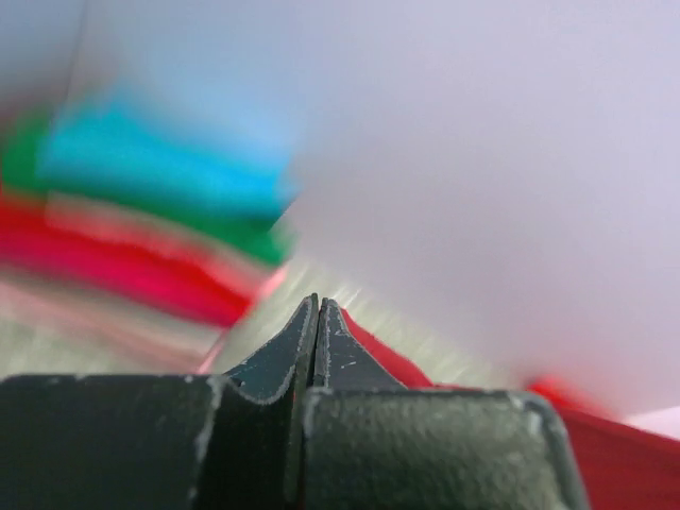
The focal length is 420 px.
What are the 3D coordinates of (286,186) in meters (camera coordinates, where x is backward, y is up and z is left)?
(-0.591, 0.101, 0.074)

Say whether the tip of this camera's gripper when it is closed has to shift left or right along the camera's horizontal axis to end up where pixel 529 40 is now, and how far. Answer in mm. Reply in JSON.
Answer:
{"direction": "right", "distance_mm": 202}

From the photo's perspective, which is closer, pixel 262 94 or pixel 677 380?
pixel 262 94

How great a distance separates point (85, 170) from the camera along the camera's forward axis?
39.3 cm

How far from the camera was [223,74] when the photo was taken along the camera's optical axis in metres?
0.493

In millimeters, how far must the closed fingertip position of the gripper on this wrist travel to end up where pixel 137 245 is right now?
349

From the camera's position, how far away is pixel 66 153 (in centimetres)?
41.3

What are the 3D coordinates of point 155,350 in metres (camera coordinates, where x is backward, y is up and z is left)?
(-0.465, -0.104, 0.206)

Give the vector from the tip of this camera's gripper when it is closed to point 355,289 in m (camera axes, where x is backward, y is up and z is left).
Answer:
(-0.566, -0.037, -0.035)

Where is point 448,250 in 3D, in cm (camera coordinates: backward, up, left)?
(-63.3, 1.1, -16.8)

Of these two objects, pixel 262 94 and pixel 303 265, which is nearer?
pixel 262 94

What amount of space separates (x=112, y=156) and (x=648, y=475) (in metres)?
0.687

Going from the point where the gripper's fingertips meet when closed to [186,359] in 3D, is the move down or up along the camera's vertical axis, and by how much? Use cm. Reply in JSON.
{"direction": "down", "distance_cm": 10.0}

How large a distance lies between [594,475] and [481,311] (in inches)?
12.01

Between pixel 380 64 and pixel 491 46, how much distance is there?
117mm

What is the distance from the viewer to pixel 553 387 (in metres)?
0.844

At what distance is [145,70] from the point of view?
501 millimetres

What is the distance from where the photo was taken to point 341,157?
551 millimetres

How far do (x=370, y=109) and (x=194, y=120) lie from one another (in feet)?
0.749

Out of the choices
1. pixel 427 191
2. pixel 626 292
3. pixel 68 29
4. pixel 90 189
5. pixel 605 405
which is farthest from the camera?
pixel 605 405

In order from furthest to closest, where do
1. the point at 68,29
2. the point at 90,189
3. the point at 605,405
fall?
1. the point at 605,405
2. the point at 68,29
3. the point at 90,189

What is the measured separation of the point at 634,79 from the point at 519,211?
0.198m

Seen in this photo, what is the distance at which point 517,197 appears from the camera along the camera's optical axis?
557 millimetres

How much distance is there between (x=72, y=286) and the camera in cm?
42.5

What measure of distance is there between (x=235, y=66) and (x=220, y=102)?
0.052 m

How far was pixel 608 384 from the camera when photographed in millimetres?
813
